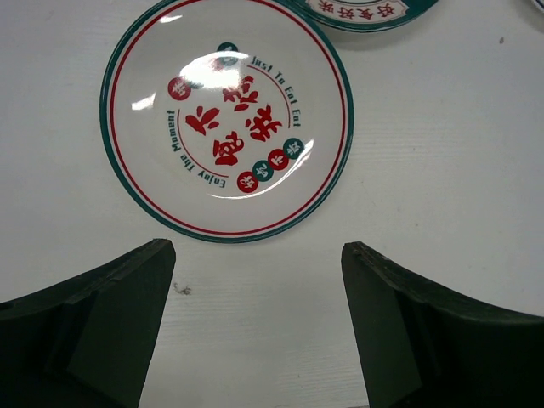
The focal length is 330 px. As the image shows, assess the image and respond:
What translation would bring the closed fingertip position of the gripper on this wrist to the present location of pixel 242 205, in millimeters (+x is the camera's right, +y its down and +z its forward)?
(-17, -21, 136)

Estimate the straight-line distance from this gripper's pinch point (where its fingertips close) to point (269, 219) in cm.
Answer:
13.3

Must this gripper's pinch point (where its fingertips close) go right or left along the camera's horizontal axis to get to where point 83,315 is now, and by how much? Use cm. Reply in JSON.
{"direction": "left", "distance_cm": 3.8}

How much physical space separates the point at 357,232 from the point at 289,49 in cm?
17.5

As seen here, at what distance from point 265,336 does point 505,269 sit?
0.860 ft

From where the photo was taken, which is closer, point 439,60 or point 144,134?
point 144,134

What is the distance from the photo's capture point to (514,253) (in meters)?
0.347

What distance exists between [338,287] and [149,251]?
0.783 feet

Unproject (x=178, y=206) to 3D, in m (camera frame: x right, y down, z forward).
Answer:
(-0.074, -0.003, 0.272)

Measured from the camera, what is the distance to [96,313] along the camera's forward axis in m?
0.084

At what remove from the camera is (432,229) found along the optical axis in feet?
1.085

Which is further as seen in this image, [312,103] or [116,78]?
[312,103]

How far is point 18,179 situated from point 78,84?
94 mm

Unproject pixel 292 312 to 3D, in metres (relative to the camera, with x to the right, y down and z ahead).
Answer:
(0.023, 0.100, 0.321)

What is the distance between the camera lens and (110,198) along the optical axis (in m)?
0.286

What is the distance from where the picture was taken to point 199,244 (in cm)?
30.2

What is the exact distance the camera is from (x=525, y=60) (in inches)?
12.70

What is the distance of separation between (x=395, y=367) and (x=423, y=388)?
0.016 meters

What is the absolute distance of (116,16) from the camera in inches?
10.62

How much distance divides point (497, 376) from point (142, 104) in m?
0.276

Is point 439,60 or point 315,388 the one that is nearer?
point 439,60

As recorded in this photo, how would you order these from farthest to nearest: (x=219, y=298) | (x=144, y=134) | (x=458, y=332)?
1. (x=219, y=298)
2. (x=144, y=134)
3. (x=458, y=332)

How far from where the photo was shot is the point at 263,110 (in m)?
0.280

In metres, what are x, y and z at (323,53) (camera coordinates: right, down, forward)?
(0.044, -0.126, 0.268)

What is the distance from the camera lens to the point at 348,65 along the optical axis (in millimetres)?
300

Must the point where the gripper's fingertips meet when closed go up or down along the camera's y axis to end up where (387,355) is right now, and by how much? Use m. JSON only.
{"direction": "down", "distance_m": 0.026}

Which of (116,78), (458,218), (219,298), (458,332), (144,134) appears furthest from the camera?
(458,218)
